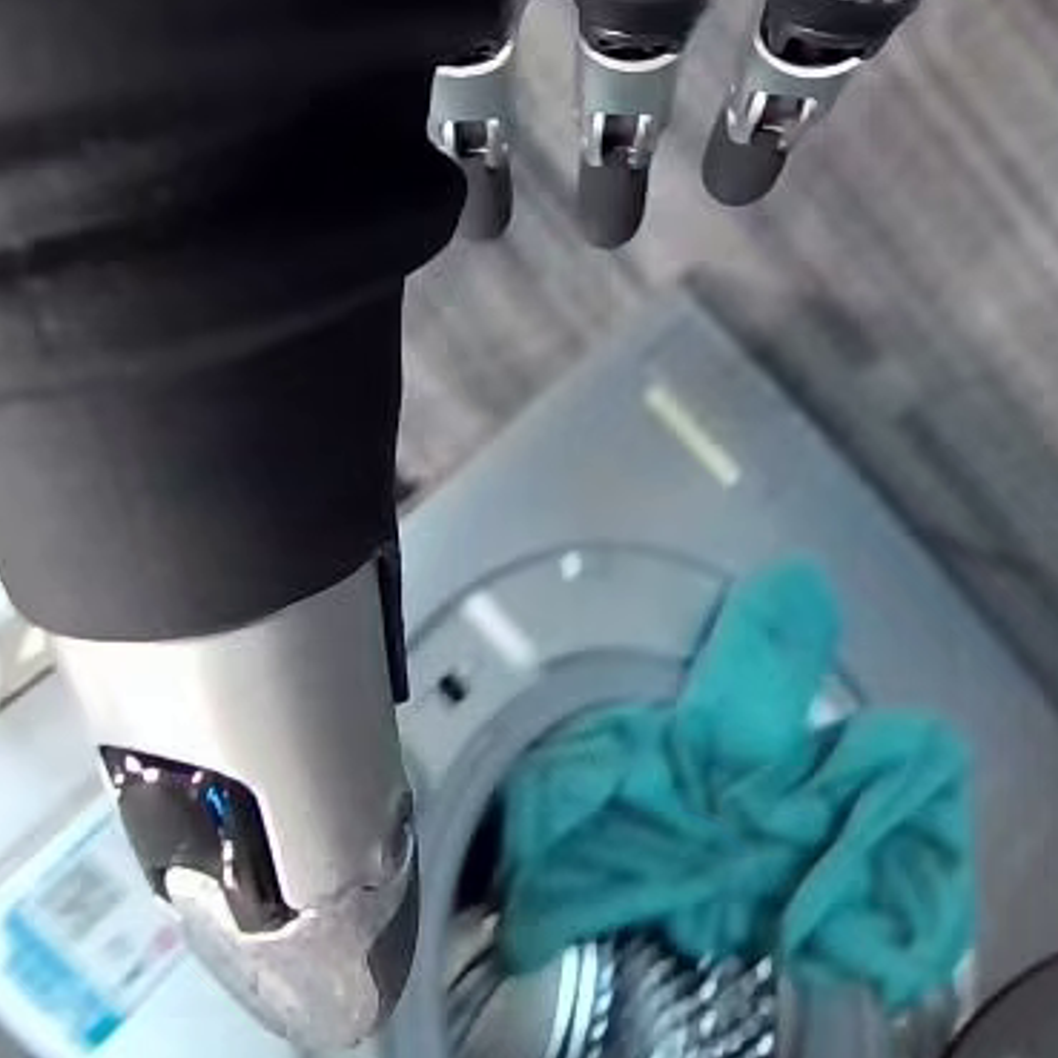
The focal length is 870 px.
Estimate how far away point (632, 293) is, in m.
0.767
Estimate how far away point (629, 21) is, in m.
0.119
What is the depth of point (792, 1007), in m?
0.531
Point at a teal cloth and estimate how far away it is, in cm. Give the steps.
Position in the image: (712, 821)
Opposite edges: (730, 953), (768, 568)
Apparent size = sqrt((768 - 730)^2 + (953 - 568)^2) = 387 px
Actual size: about 24.6 cm
Distance from the camera = focal length * actual size / apparent size = 870 * 24.6 / 387 = 55.3 cm
